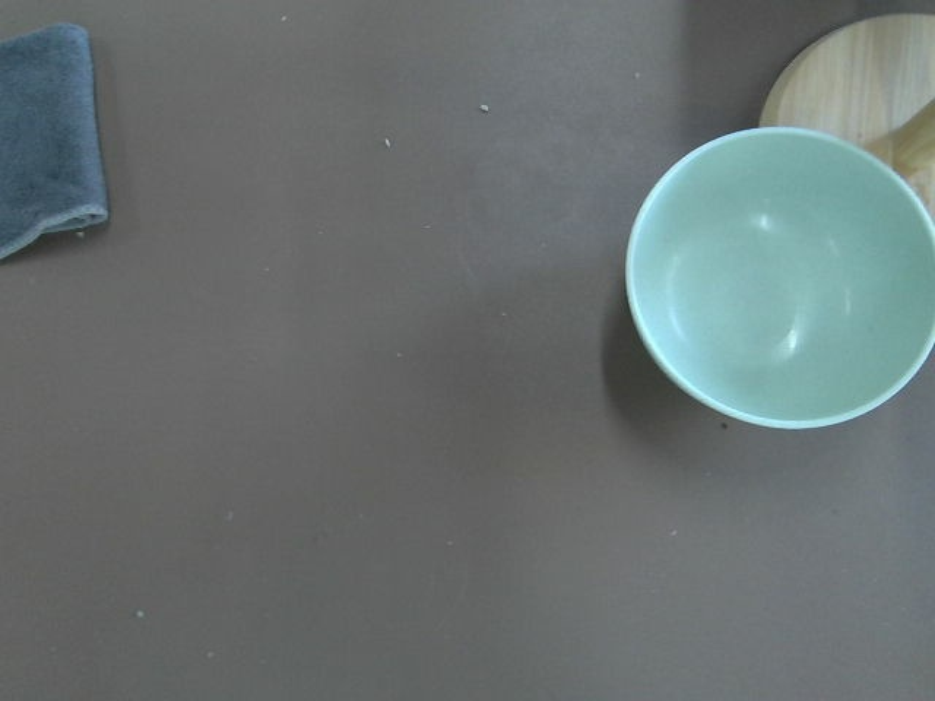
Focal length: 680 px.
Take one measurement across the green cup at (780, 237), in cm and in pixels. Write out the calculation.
Real span ≈ 13.3 cm
Edges: (780, 127), (780, 427)
Span in the image = 427 - 127 = 300 px
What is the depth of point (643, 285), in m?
0.313
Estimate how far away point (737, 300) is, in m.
0.339
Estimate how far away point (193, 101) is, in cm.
38.7
